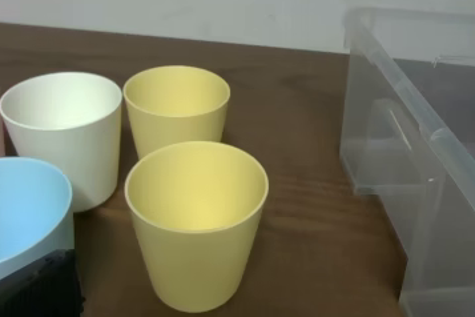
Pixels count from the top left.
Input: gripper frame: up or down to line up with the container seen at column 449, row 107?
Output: down
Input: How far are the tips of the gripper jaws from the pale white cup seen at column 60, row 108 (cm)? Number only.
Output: 28.5
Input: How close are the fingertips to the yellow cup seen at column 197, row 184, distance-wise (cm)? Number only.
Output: 18.5
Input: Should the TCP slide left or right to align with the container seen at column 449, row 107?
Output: right
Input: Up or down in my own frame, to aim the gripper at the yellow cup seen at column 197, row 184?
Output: down
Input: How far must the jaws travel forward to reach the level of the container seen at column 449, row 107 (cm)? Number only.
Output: 31.4
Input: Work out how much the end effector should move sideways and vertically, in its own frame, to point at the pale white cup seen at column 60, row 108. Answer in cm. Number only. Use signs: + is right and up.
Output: -16.4, -6.5
